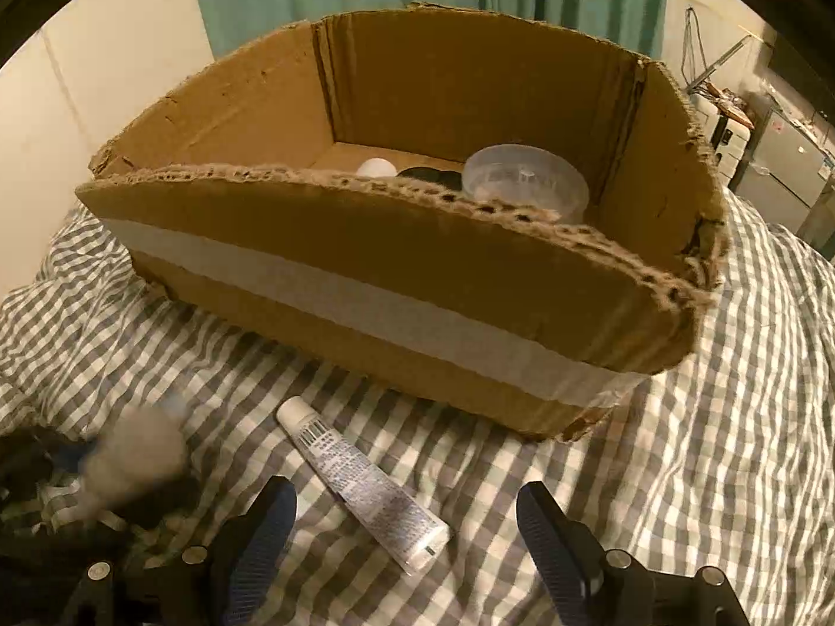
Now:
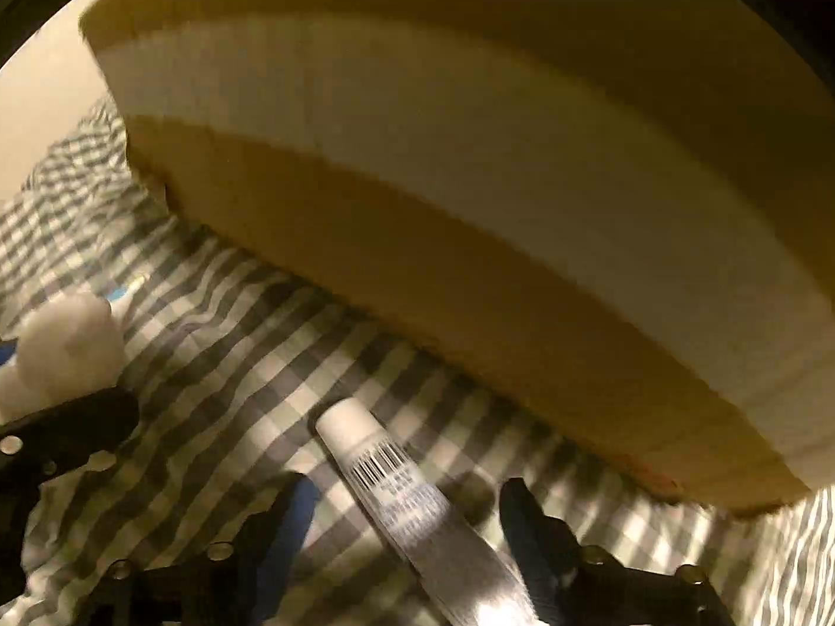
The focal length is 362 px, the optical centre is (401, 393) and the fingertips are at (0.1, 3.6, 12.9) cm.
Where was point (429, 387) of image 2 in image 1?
[346, 384]
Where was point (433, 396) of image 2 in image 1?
[349, 390]
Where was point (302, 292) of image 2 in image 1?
[263, 336]
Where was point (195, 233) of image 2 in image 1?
[187, 307]
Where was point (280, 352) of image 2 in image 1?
[253, 376]
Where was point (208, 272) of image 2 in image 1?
[201, 332]
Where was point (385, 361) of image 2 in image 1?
[317, 372]
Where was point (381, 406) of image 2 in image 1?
[317, 399]
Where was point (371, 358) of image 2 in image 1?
[309, 371]
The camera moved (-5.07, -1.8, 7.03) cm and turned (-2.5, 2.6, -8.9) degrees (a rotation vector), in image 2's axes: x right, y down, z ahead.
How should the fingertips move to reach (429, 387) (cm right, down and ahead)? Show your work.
In image 1: (346, 384)
Lens distortion: small
Without the rotation = (346, 384) rotated by (2.5, -2.6, 8.9) degrees = (332, 358)
Parallax in x = 332 − 429 = -97 px
Pixels from centre = 332 − 401 = -69 px
Depth = (focal length × move right − pixels from centre × move ahead) ÷ parallax = (362 × (-5.07) − (-69) × 7.03) ÷ (-97) = (-1835.34 − (-485.07)) ÷ (-97) = -1350.27 ÷ (-97) = 13.9 cm
Right of the camera = (x − centre x) × depth ÷ focal length = (429 − 401) × 13.9 ÷ 362 = 1.1 cm
Down from the camera = (y − centre y) × depth ÷ focal length = (387 − 393) × 13.9 ÷ 362 = -0.2 cm
Offset = (right, down, depth) − fingertips = (1.1, -0.2, 13.9) − (0.1, 3.6, 12.9) = (1.0, -3.8, 1.0) cm
Would the fingertips close on that exact spot? no
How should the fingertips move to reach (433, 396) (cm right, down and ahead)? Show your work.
In image 1: (349, 390)
Lens distortion: small
Without the rotation = (349, 390) rotated by (2.5, -2.6, 8.9) degrees = (334, 365)
Parallax in x = 334 − 433 = -99 px
Pixels from centre = 334 − 401 = -67 px
Depth = (focal length × move right − pixels from centre × move ahead) ÷ parallax = (362 × (-5.07) − (-67) × 7.03) ÷ (-99) = (-1835.34 − (-471.01)) ÷ (-99) = -1364.33 ÷ (-99) = 13.8 cm
Right of the camera = (x − centre x) × depth ÷ focal length = (433 − 401) × 13.8 ÷ 362 = 1.2 cm
Down from the camera = (y − centre y) × depth ÷ focal length = (396 − 393) × 13.8 ÷ 362 = 0.1 cm
Offset = (right, down, depth) − fingertips = (1.2, 0.1, 13.8) − (0.1, 3.6, 12.9) = (1.1, -3.5, 0.9) cm
Would the fingertips close on that exact spot? no
